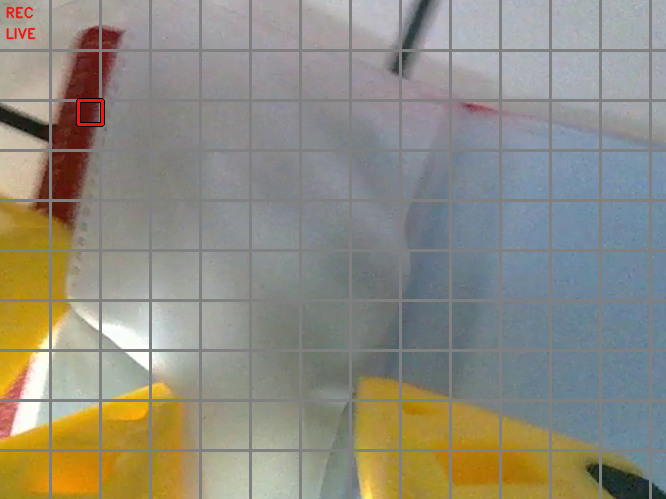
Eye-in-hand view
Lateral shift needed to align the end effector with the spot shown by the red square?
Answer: Left 3.7 cm.
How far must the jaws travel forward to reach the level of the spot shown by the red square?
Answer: About 4.6 cm.
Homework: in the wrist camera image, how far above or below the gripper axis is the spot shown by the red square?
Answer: Up 3.7 cm.
